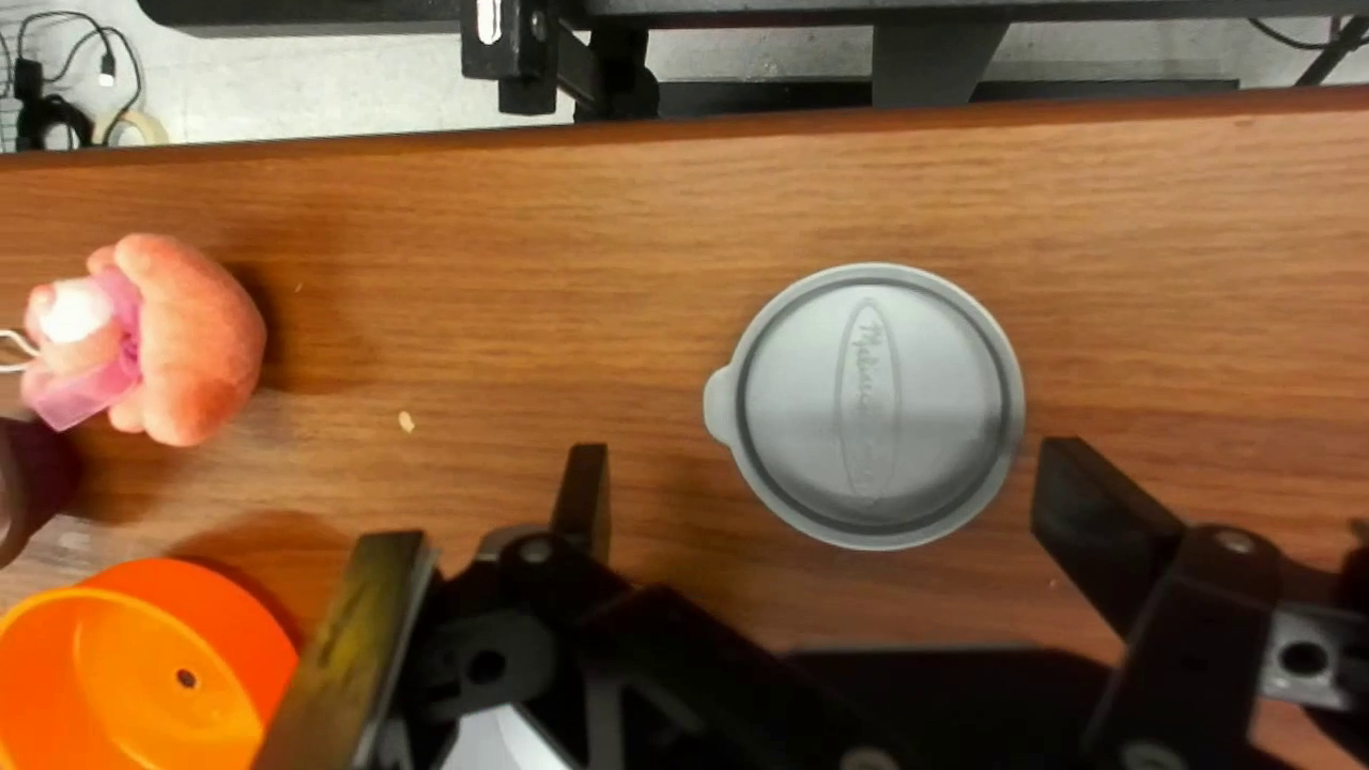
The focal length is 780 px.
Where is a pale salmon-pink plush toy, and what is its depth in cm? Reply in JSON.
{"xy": [144, 329], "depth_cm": 19.8}
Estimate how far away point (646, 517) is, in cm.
20.1
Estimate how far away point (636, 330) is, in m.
0.195
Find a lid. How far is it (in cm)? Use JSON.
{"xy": [862, 399], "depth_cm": 17.9}
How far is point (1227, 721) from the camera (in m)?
0.074
